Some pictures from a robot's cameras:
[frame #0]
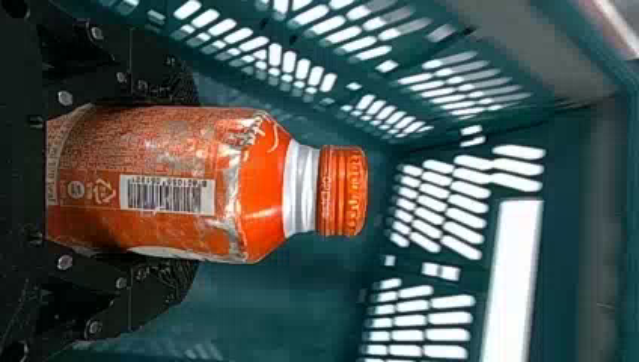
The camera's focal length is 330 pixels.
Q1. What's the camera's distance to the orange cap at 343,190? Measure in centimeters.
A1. around 13.1 centimeters

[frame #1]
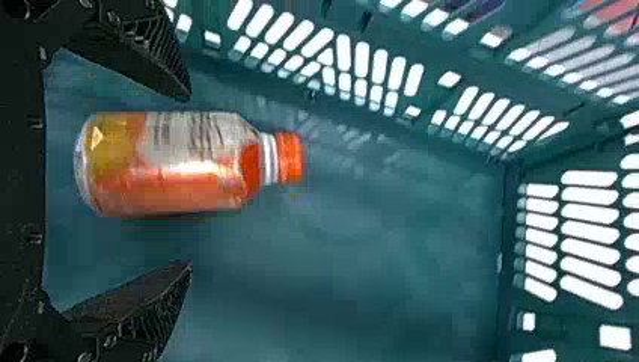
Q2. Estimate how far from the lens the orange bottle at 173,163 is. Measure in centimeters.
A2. around 17.2 centimeters

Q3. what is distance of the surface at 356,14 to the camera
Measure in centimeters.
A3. around 19.3 centimeters

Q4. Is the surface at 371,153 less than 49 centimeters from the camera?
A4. yes

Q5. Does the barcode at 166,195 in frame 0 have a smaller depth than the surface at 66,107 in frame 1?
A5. yes

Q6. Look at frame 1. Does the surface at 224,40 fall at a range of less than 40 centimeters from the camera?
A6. yes

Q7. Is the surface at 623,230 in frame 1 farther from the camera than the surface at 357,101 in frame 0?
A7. no

